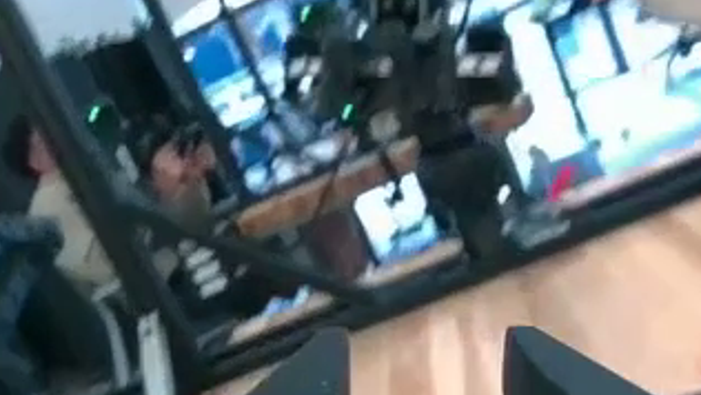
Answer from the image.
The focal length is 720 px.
Pixel [435, 211] is at a depth of 761 mm.
In this photo, of pixel [482, 223] and pixel [653, 78], the one closer to the camera is pixel [482, 223].
Of pixel [147, 238] and pixel [320, 247], the one nearer the lens is pixel [147, 238].
Pixel [353, 43] appears at a camera distance of 550 mm.
